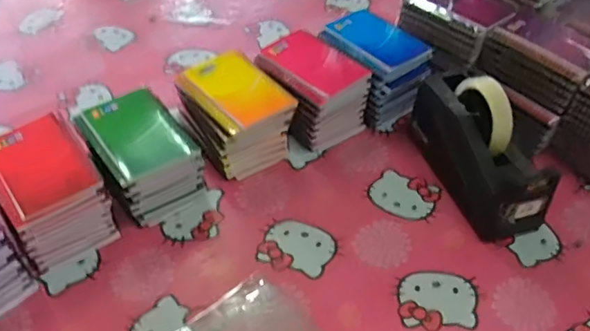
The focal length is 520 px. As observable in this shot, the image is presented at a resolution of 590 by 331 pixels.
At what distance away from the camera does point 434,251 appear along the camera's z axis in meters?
0.583

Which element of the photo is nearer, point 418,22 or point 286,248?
point 286,248

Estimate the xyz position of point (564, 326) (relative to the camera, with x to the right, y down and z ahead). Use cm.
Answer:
(27.5, 16.5, 52.5)

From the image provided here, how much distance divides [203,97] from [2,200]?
246 mm

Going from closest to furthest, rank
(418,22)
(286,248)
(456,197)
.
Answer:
(286,248)
(456,197)
(418,22)

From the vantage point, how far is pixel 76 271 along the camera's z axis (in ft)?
1.780

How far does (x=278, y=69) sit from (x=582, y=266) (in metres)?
0.425

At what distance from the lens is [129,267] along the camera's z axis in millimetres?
551

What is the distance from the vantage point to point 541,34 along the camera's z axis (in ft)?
2.433

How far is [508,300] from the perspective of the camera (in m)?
0.541

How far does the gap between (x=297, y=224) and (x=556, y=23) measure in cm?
45.9

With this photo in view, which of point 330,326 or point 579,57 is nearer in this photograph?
point 330,326

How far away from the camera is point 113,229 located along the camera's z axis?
0.578 m

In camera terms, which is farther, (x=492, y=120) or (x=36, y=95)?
(x=36, y=95)

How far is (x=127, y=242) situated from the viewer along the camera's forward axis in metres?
0.570

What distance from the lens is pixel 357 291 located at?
1.774 feet

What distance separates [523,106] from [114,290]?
1.802 ft

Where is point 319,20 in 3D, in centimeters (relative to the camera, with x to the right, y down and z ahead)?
(4.2, -25.0, 92.3)

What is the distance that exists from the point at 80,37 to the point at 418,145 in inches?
22.27

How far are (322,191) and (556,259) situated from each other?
27.3 centimetres

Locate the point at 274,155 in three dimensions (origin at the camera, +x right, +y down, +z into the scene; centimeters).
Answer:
(-2.6, -1.2, 65.1)

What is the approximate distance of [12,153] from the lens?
1.771ft

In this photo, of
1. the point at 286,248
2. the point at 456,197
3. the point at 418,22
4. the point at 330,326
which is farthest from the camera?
the point at 418,22
